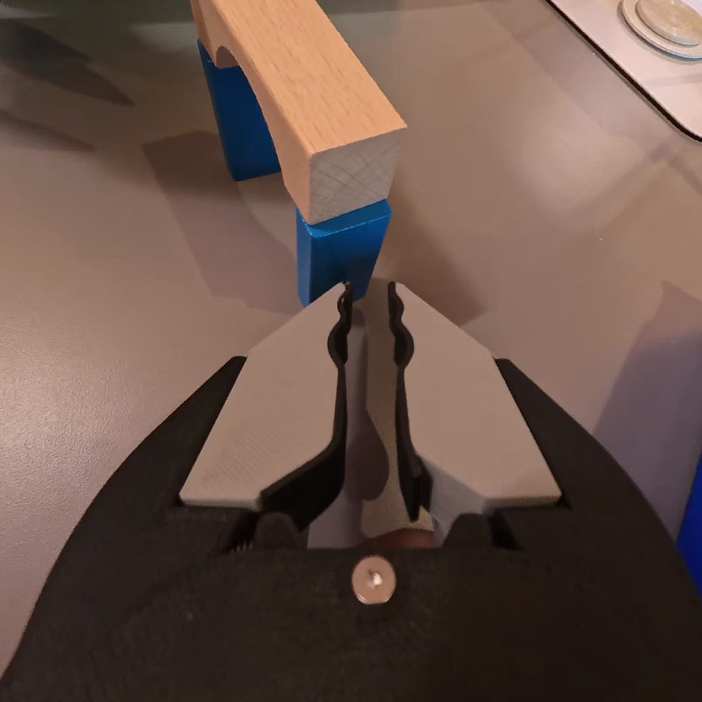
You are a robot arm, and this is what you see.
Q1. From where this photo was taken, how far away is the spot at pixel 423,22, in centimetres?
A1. approx. 24.8 cm

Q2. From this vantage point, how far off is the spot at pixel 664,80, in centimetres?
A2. approx. 25.7 cm

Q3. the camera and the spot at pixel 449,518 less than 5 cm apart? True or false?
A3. false

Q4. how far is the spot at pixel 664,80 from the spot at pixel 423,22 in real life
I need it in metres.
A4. approx. 0.190 m

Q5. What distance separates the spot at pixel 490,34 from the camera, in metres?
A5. approx. 0.254 m

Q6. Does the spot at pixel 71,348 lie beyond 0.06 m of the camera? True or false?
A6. true

